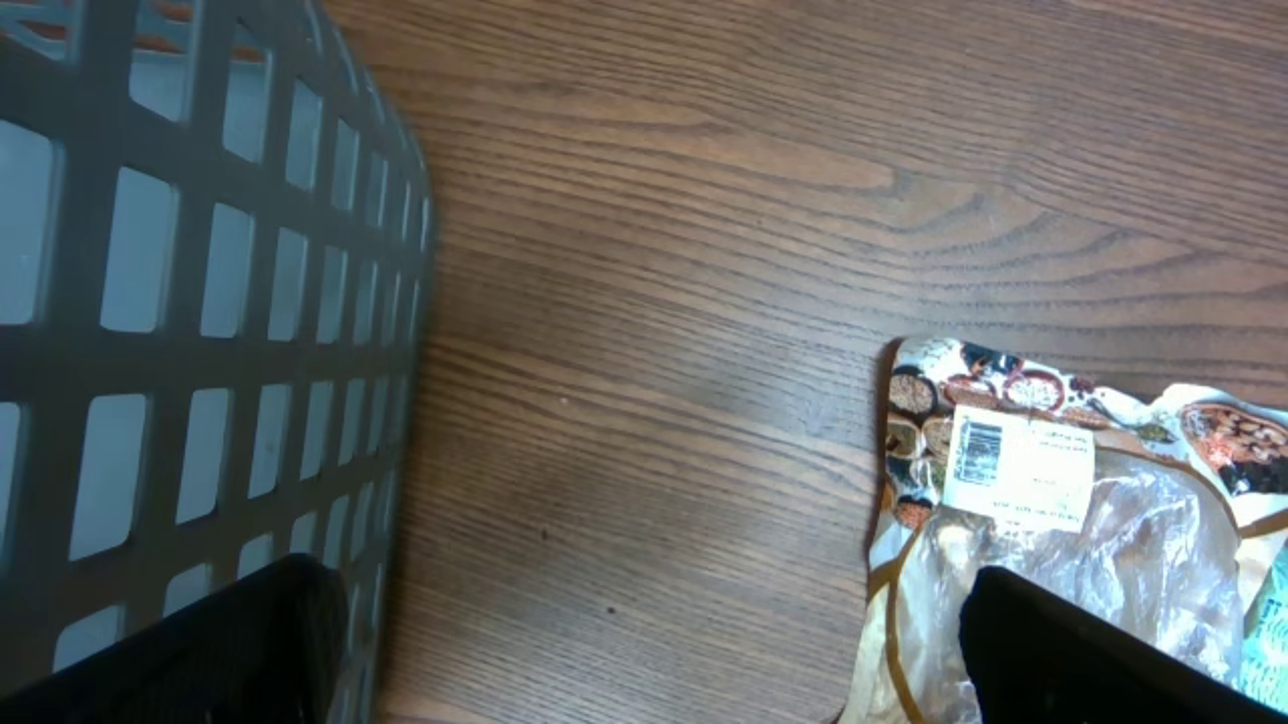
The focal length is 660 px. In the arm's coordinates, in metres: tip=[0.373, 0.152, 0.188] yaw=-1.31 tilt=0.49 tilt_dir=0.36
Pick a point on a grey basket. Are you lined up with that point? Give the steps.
Grey basket: pixel (216, 210)
Spot straight below the gripper: (667, 455)
Offset right in the picture ≈ -0.086 m
Offset up in the picture ≈ 0.064 m
Picture right, in the arm's axes = (cos(yaw), sin(yaw)) = (cos(-1.31), sin(-1.31)) = (0.258, -0.966)
Picture up, in the arm's axes = (-sin(yaw), cos(yaw)) = (0.966, 0.258)
Move = offset right × picture right + offset up × picture up = -0.086 × (0.258, -0.966) + 0.064 × (0.966, 0.258) = (0.040, 0.100) m
Goal = tip + move = (0.373, 0.152) + (0.040, 0.100) = (0.413, 0.252) m
Length of the move = √(0.040² + 0.100²) = 0.108 m
Lined up (within 0.02 m)? 0.108 ≥ 0.02, so no
